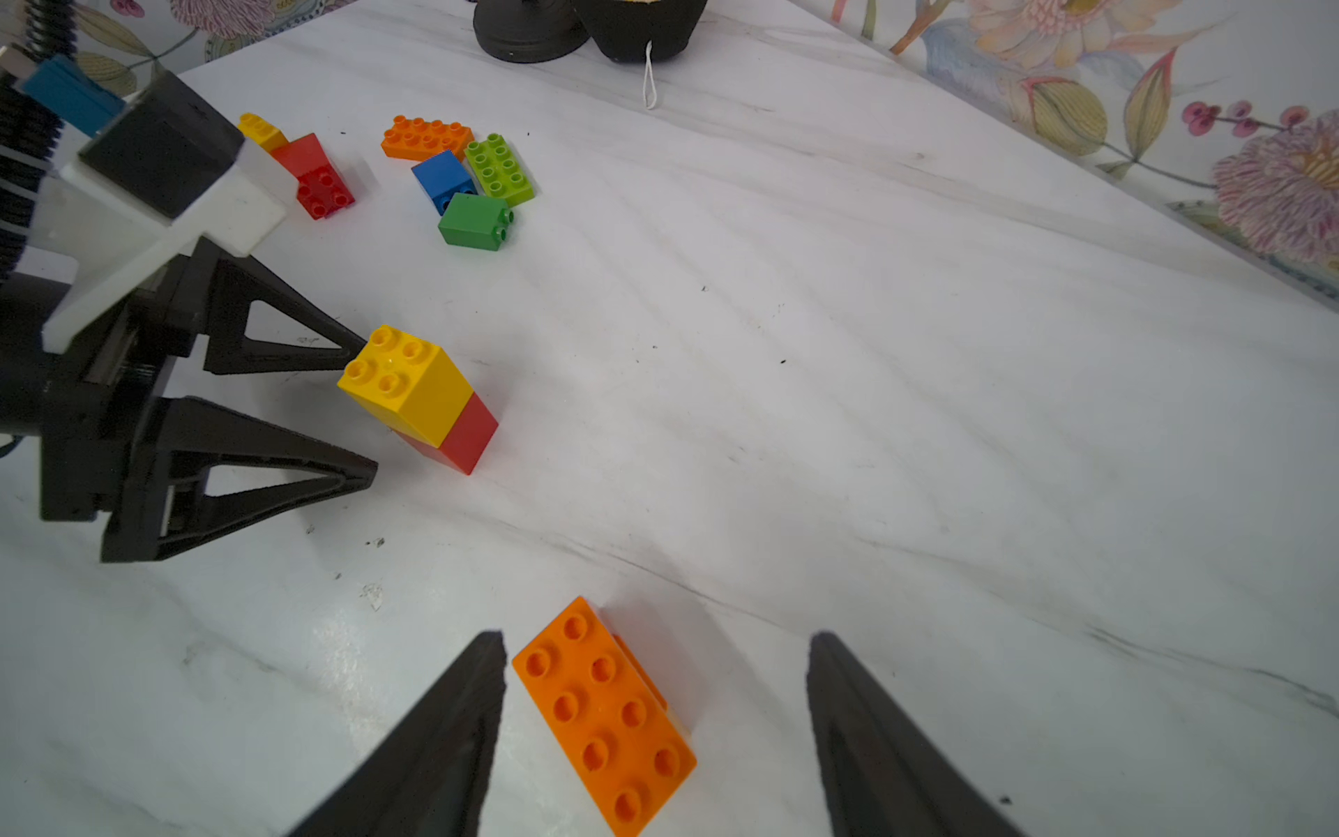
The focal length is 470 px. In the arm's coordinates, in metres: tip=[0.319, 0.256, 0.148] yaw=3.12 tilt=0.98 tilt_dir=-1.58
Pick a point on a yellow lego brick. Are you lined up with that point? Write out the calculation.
Yellow lego brick: at (402, 376)
Spot straight below the gripper: (659, 678)
Offset right in the image ≈ -0.108 m
Offset up in the image ≈ 0.101 m
Image right, in the arm's axes = (cos(yaw), sin(yaw)) = (cos(3.12), sin(3.12)) = (-1.000, 0.022)
Image up, in the arm's axes = (-sin(yaw), cos(yaw)) = (-0.022, -1.000)
Move = offset right · image right + offset up · image up = -0.108 · (-1.000, 0.022) + 0.101 · (-0.022, -1.000) = (0.106, -0.103) m
New position = tip + move = (0.319, 0.256) + (0.106, -0.103) = (0.425, 0.153) m
Distance to move = √(0.106² + (-0.103)²) = 0.148 m
Lined up (within 0.02 m)? 0.148 ≥ 0.02, so no
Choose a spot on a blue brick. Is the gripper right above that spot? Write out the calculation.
Blue brick: at (443, 178)
Spot straight below the gripper: (659, 678)
Offset right in the image ≈ -0.154 m
Offset up in the image ≈ 0.289 m
Image right, in the arm's axes = (cos(yaw), sin(yaw)) = (cos(3.12), sin(3.12)) = (-1.000, 0.022)
Image up, in the arm's axes = (-sin(yaw), cos(yaw)) = (-0.022, -1.000)
Move = offset right · image right + offset up · image up = -0.154 · (-1.000, 0.022) + 0.289 · (-0.022, -1.000) = (0.148, -0.292) m
New position = tip + move = (0.319, 0.256) + (0.148, -0.292) = (0.467, -0.036) m
Distance to move = √(0.148² + (-0.292)²) = 0.327 m
Lined up (within 0.02 m)? 0.327 ≥ 0.02, so no
